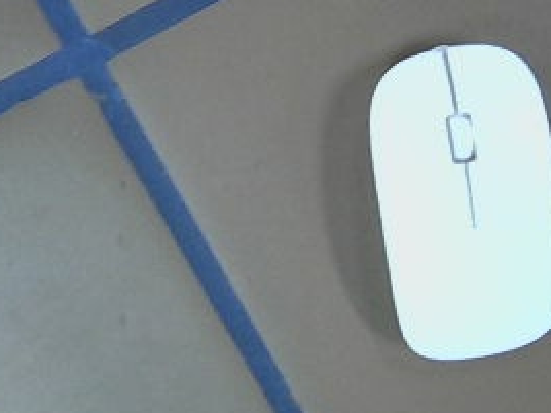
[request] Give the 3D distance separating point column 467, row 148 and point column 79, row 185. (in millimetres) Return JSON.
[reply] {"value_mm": 133}
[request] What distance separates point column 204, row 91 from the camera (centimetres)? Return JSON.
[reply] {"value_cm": 32.0}
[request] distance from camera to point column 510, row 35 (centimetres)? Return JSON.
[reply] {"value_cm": 31.6}
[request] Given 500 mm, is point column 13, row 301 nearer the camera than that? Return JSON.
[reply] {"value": true}
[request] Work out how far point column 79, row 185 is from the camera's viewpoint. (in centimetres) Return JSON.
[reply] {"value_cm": 33.1}
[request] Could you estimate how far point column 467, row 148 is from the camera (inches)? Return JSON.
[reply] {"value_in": 12.1}
